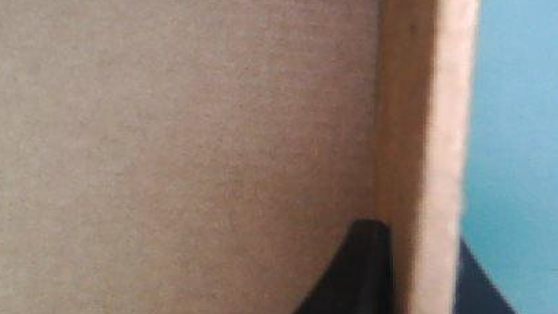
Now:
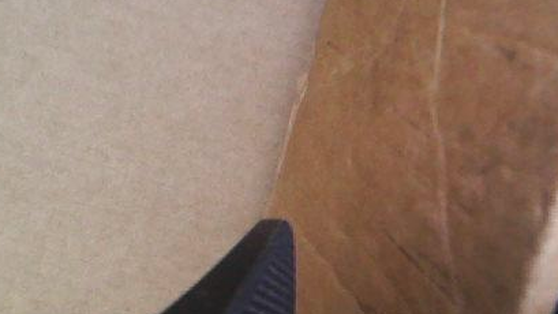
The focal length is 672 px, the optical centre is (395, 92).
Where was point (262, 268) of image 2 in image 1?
on the gripper
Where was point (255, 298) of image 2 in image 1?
on the gripper
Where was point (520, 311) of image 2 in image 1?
moved
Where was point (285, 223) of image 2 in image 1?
on the gripper
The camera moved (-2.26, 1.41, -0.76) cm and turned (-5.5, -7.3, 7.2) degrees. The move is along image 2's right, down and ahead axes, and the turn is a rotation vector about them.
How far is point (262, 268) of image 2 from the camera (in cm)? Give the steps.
In image 1: it moves with the camera, so can't triangulate
Estimated depth ≈ 9.8 cm
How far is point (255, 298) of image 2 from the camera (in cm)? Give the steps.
In image 1: it moves with the camera, so can't triangulate
Estimated depth ≈ 9.4 cm
